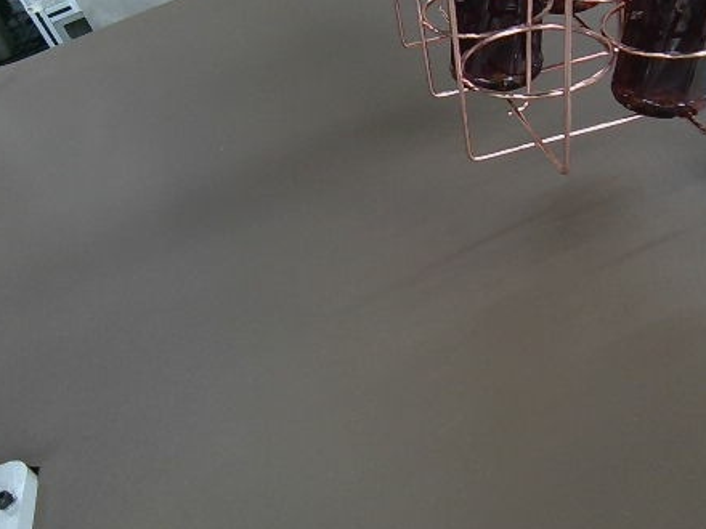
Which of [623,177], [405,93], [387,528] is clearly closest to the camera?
[387,528]

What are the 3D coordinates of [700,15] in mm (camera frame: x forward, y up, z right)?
(383, 134, 186)

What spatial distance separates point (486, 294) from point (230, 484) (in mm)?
211

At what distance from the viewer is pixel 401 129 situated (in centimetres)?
73.7

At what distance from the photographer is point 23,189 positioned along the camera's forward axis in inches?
37.33

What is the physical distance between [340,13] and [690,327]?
0.757m

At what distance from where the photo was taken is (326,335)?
542 mm

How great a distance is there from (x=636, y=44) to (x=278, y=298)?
1.069 ft

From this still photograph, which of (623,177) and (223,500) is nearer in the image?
(223,500)

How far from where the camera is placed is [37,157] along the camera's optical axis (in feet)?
3.322

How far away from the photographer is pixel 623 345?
0.439 metres

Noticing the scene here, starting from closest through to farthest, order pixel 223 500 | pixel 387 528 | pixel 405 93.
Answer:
pixel 387 528
pixel 223 500
pixel 405 93

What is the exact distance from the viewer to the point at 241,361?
21.83 inches

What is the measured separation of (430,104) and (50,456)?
46.7 cm

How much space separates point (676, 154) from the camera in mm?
557

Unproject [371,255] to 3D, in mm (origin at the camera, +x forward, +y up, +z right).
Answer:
(597, 7, 15)

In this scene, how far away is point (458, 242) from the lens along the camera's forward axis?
1.871 feet

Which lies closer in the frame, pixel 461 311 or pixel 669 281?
pixel 669 281

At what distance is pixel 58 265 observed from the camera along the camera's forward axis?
0.767 m

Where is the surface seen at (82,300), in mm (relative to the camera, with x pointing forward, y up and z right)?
(700, -33, -245)

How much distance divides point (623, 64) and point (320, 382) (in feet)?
0.925

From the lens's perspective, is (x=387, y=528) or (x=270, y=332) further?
(x=270, y=332)

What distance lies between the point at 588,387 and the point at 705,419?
6.7 centimetres
